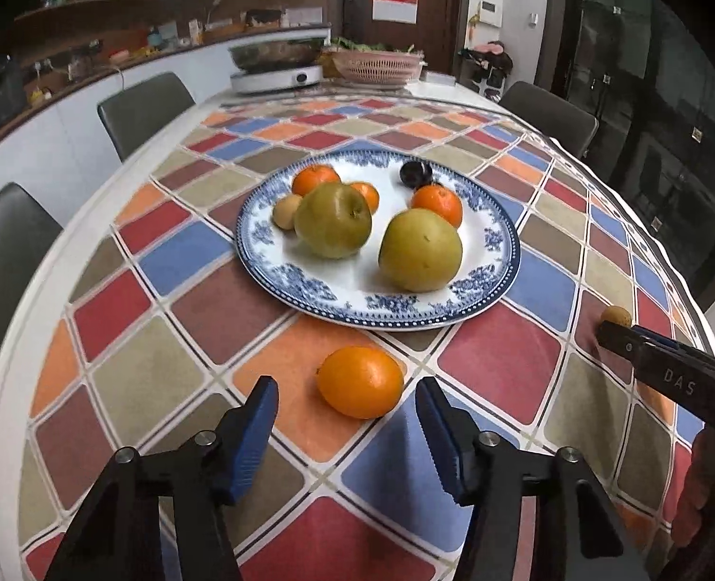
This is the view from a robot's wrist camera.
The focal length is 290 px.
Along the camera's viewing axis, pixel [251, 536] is 0.09 m out.
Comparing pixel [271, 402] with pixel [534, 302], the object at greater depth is pixel [534, 302].
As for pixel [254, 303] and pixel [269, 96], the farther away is pixel [269, 96].
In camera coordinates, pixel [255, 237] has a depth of 0.19 m.
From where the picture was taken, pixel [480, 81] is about 1.54 m away.
